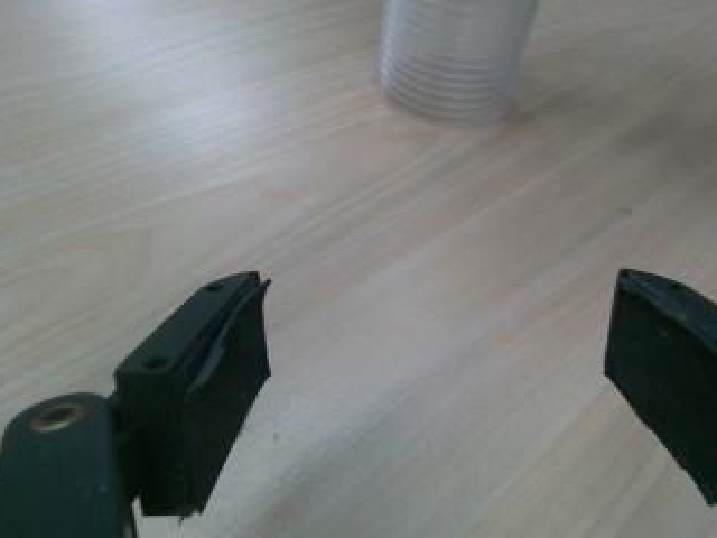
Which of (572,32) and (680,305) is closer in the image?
(680,305)

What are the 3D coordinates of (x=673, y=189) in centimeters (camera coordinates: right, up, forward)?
(15.1, 3.8, 22.3)

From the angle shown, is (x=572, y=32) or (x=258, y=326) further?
(x=572, y=32)

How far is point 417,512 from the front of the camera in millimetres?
132

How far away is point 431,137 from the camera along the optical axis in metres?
0.233

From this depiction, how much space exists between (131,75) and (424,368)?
20.5cm

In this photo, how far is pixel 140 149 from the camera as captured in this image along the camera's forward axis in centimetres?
21.4

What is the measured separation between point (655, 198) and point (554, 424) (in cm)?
13.2

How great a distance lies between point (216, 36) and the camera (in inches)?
10.81

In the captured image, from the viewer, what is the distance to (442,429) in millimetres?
146

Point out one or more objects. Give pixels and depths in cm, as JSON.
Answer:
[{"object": "cups", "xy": [458, 57], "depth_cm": 21.6}]

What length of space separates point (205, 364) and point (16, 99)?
22.0 centimetres

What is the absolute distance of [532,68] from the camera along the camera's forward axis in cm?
28.1

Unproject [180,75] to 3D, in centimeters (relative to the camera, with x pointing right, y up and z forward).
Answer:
(-8.9, 9.7, 24.9)

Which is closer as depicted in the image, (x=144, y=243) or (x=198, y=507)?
(x=198, y=507)

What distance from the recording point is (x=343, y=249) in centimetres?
18.7

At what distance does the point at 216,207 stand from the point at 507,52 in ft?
0.489

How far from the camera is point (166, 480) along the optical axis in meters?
0.071
